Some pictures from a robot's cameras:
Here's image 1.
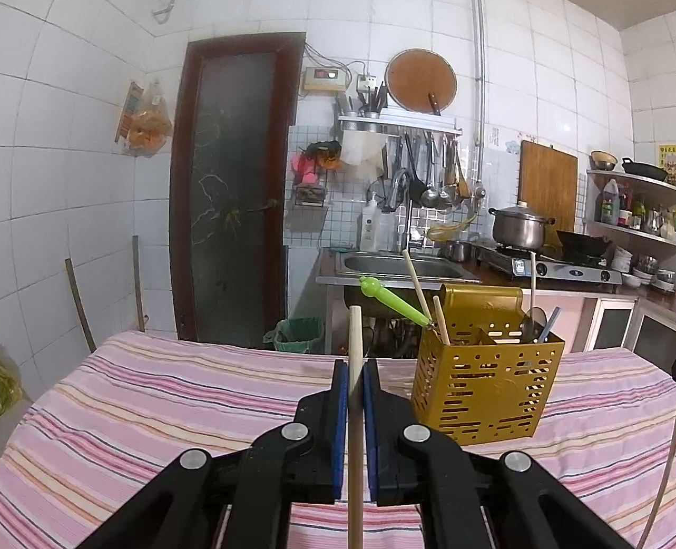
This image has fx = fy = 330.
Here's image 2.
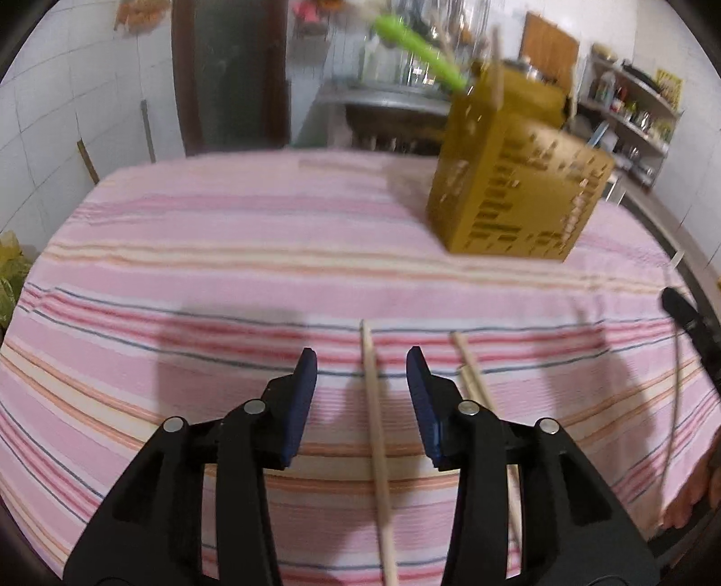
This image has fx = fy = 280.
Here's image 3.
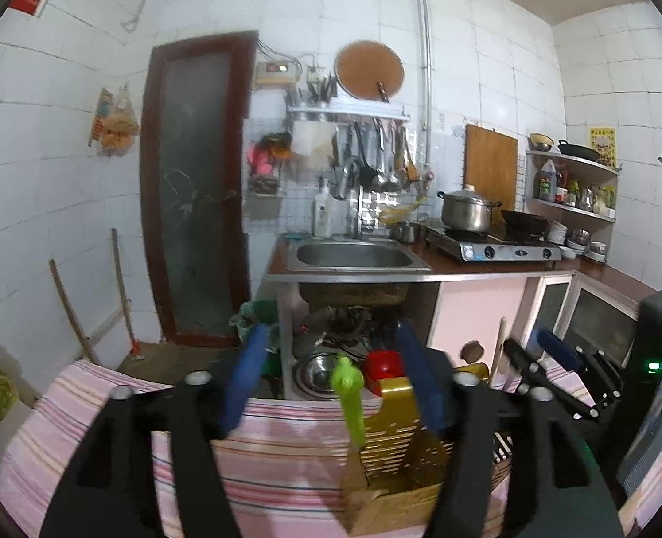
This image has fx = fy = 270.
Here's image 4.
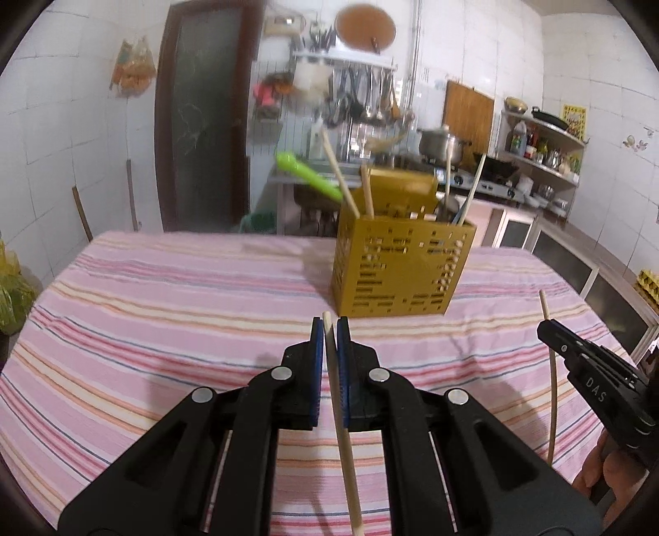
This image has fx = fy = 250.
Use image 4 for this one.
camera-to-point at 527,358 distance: 240 mm
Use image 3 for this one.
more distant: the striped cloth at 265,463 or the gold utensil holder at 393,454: The striped cloth
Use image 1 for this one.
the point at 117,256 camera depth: 1406 mm
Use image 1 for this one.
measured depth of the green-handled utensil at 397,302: 309 mm
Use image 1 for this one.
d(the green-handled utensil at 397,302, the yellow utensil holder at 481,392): 128 mm
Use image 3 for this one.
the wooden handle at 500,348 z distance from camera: 195 mm
